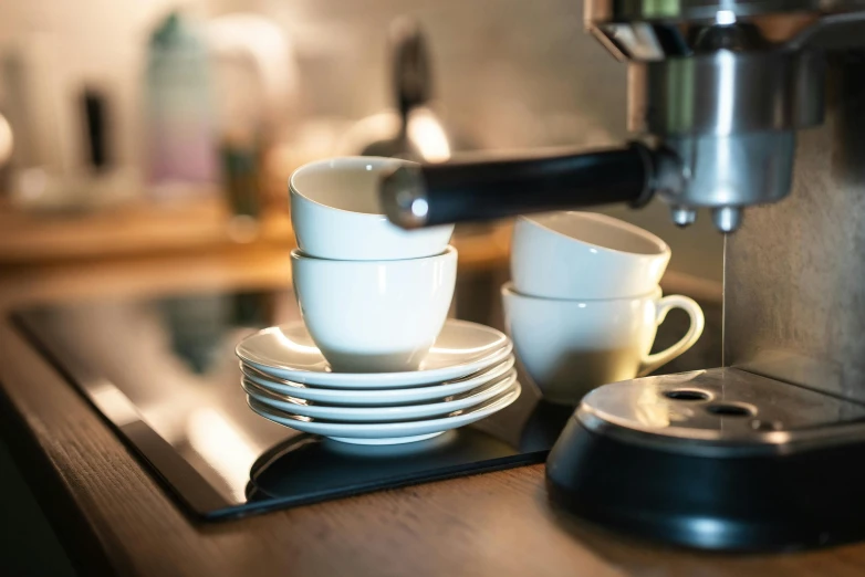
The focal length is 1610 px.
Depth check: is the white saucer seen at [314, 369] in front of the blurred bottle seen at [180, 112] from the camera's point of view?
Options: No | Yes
Yes
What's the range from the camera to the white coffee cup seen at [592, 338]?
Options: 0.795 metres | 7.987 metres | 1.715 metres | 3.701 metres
0.795 metres
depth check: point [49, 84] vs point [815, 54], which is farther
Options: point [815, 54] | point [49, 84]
point [49, 84]
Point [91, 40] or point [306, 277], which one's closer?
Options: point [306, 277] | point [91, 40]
point [306, 277]
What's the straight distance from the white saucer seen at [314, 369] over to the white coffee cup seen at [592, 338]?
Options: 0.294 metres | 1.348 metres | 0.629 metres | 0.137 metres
0.137 metres
